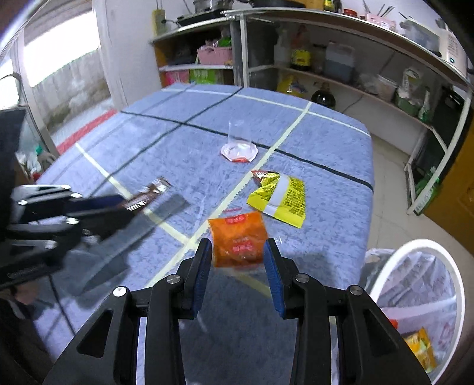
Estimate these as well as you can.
- Looking at the yellow wrapper at [281, 198], how wide is it? (in cm) Number only.
= 4.7
- What's nearer the camera in this picture, the cup at [238, 139] or the brown sachet at [148, 194]?
= brown sachet
